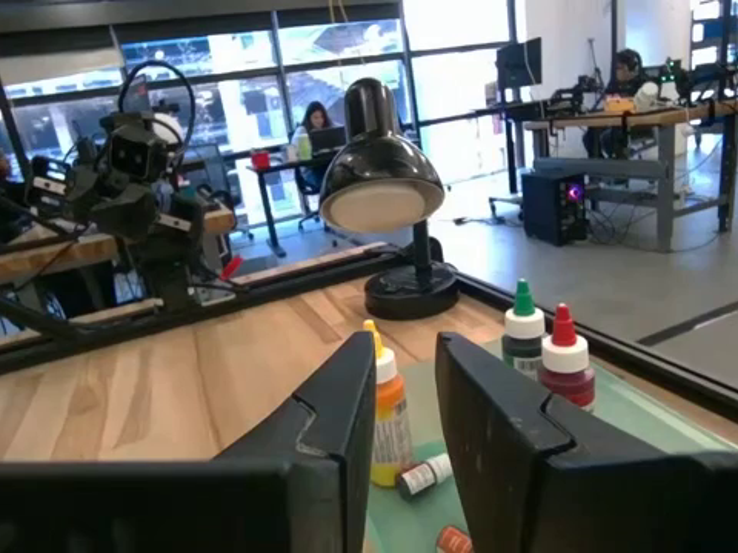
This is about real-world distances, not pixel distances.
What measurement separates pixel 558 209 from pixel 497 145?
182.2 cm

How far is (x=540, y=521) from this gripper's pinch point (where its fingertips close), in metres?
0.049

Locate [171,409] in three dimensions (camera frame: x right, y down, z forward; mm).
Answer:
(-197, 132, 495)

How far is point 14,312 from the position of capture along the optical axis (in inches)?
25.47

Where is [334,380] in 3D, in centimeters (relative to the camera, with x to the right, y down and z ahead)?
(-0.6, 1.7, 8.2)

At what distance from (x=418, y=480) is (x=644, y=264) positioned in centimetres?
315.0

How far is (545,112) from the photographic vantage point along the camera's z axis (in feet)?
10.806

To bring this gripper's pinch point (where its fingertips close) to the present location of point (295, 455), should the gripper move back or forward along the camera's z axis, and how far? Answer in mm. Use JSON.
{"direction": "back", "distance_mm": 50}

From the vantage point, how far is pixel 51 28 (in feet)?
11.407

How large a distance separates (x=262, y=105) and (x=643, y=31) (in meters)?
3.077

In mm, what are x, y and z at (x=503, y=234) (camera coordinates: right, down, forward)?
(1037, -327, 3859)

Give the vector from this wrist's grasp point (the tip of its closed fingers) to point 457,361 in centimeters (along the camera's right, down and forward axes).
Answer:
(0.7, -0.2, -1.5)

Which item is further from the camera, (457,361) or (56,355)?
(56,355)

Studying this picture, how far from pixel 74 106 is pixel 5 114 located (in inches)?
35.87

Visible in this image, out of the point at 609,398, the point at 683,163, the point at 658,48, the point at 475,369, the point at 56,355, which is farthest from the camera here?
the point at 658,48

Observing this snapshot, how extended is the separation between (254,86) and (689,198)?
3.296 meters

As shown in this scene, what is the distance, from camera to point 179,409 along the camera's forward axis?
493 mm

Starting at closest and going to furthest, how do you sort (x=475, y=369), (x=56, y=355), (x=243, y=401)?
1. (x=475, y=369)
2. (x=243, y=401)
3. (x=56, y=355)

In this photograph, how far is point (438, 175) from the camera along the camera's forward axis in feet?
1.683

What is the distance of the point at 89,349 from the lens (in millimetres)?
685

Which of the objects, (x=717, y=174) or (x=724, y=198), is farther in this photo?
(x=717, y=174)

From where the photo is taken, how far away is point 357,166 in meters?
0.479

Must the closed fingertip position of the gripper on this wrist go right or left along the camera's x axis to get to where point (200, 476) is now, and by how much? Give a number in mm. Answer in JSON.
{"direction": "left", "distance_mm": 22}

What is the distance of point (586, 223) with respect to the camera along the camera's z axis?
3.343m

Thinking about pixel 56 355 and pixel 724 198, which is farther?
pixel 724 198

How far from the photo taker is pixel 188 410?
1.607 ft

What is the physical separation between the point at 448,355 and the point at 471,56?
4985 millimetres
